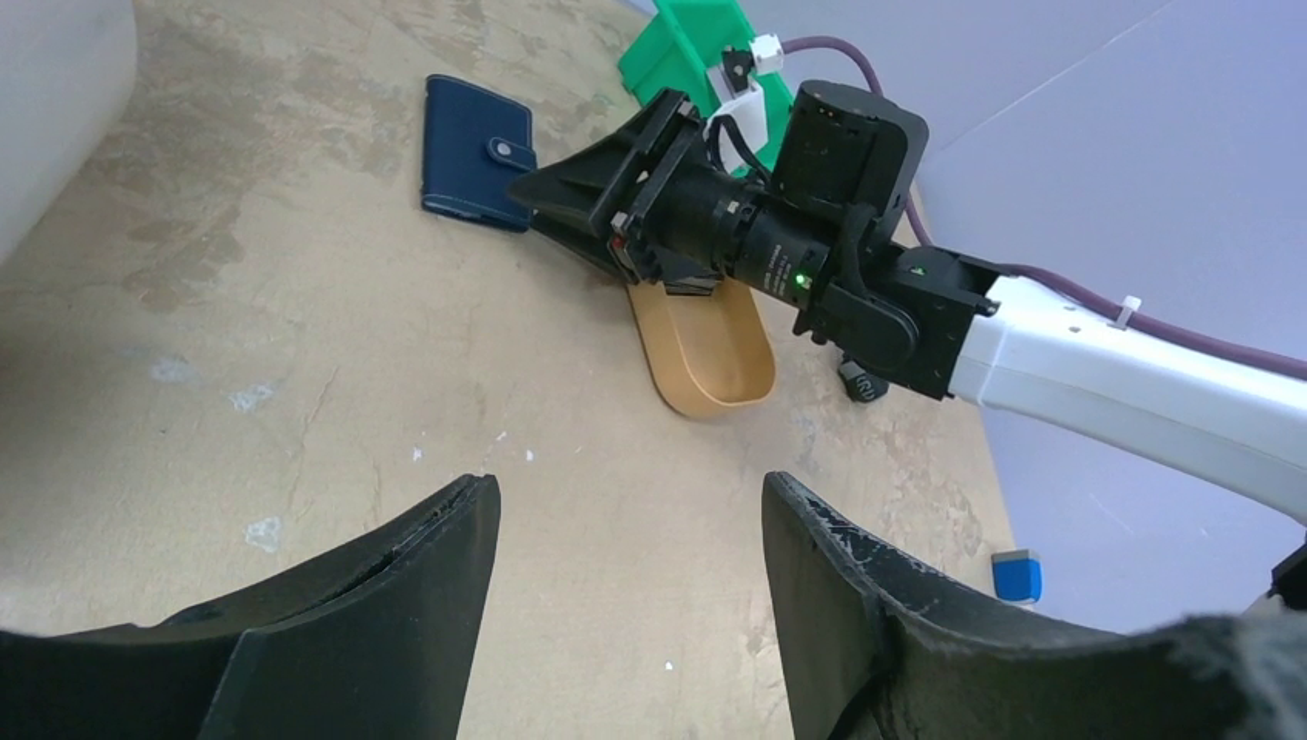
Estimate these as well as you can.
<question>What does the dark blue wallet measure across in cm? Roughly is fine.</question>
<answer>8</answer>
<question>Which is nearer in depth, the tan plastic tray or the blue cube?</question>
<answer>tan plastic tray</answer>
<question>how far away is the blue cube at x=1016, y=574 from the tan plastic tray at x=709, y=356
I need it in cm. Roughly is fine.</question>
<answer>43</answer>
